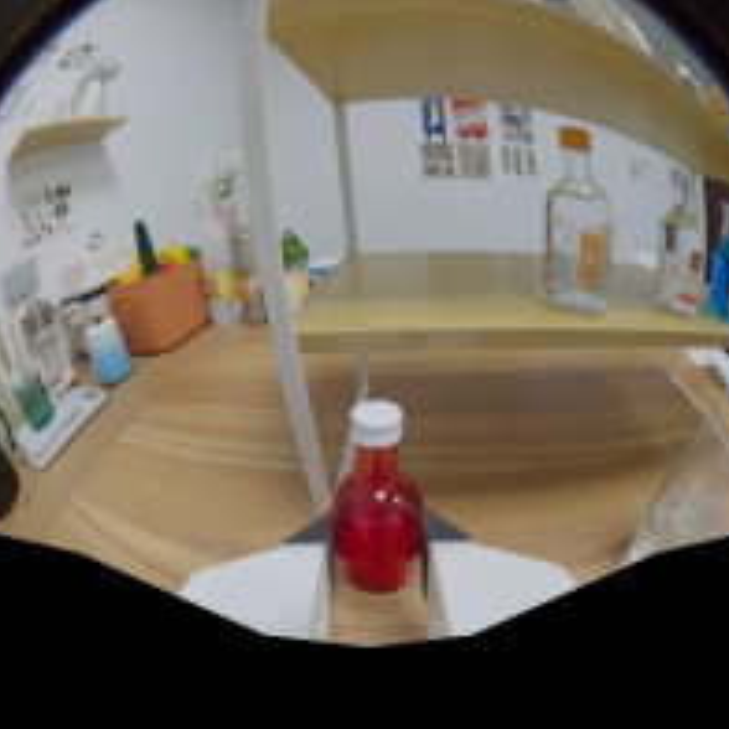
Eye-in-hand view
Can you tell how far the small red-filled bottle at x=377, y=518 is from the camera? Around 10.2 centimeters
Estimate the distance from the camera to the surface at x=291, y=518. Around 22.9 centimeters
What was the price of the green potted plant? The price of the green potted plant cannot be determined from the photo.
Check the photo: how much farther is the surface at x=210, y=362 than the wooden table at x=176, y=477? Around 22.0 centimeters
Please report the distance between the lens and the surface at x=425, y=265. Around 24.2 centimeters
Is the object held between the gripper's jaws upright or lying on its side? The object between the gripper's jaws is upright.
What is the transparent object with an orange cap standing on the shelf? A clear glass bottle
